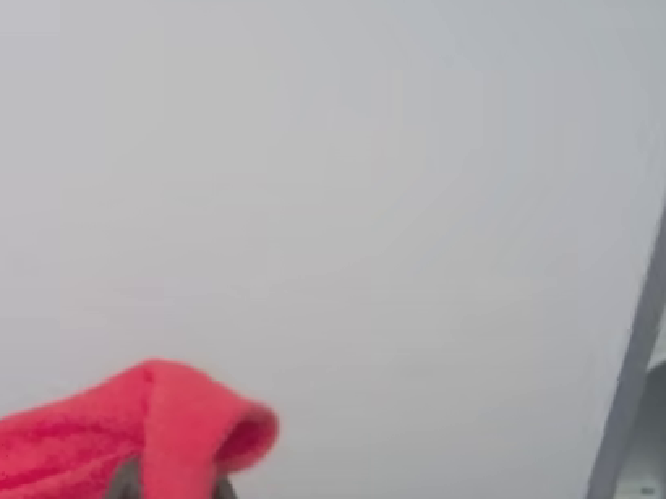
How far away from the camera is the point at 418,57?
34.5 cm

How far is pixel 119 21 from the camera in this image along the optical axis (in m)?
0.321

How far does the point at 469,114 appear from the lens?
36.4 cm

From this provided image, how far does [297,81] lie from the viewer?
1.134 feet

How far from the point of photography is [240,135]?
1.180ft

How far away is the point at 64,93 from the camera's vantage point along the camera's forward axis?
13.22 inches

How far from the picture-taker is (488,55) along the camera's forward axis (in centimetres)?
34.8

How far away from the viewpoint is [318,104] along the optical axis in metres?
0.353

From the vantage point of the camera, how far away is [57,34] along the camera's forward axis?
32.1 cm
